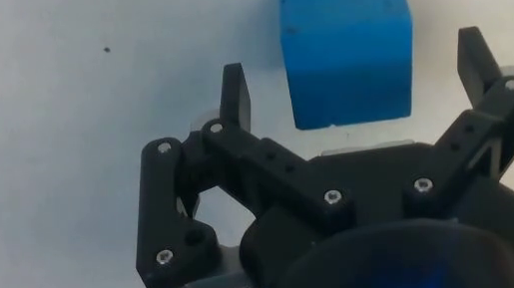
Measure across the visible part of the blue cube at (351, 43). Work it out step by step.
True size: about 4.9 cm
Edges: (283, 52), (411, 36)
Size in the image = sqrt((411 - 283)^2 + (52 - 36)^2) = 129 px
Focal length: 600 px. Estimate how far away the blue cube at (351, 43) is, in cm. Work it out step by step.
Distance = focal length * true size / size in the image = 600 * 4.9 / 129 = 22.8 cm
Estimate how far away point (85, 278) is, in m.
0.41
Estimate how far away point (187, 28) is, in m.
0.28
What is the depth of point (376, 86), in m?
0.24
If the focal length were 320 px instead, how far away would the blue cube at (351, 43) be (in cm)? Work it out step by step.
Distance = focal length * true size / size in the image = 320 * 4.9 / 129 = 12.2 cm
